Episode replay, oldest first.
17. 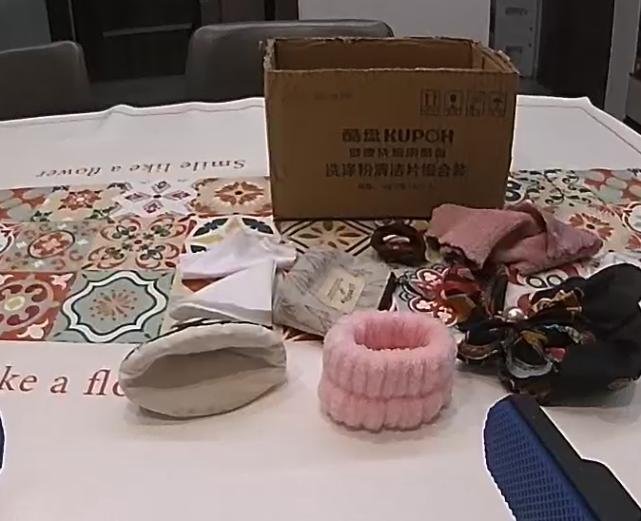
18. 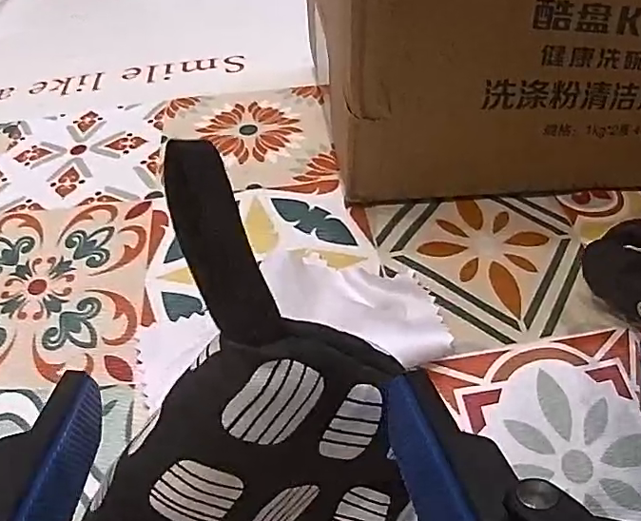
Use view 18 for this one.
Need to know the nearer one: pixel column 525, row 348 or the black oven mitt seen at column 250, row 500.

the black oven mitt seen at column 250, row 500

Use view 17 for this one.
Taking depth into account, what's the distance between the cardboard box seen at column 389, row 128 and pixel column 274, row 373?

about 256 millimetres

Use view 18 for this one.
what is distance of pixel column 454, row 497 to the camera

about 85 millimetres

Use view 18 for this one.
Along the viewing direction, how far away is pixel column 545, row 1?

about 184 millimetres

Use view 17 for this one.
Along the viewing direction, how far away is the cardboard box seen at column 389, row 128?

about 521 millimetres

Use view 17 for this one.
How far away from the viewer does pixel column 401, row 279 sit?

about 490 millimetres

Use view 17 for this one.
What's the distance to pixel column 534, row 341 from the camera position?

about 364 millimetres

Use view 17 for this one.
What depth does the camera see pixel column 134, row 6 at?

about 3301 millimetres

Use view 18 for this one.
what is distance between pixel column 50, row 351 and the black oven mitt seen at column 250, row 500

about 122 millimetres

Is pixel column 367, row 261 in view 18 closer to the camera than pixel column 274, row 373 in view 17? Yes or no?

yes

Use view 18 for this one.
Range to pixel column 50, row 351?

about 196 millimetres

